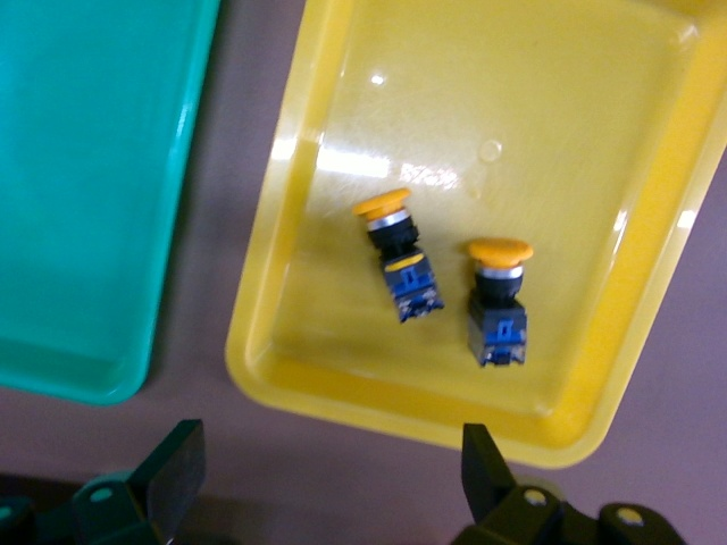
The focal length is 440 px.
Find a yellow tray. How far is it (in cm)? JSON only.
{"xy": [559, 125], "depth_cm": 28.7}
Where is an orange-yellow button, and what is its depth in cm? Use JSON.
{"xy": [493, 252], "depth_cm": 27.4}
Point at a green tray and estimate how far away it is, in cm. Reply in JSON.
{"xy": [102, 76], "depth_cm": 26.8}
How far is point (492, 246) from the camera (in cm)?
28.0
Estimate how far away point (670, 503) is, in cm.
34.7
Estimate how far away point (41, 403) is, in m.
0.305
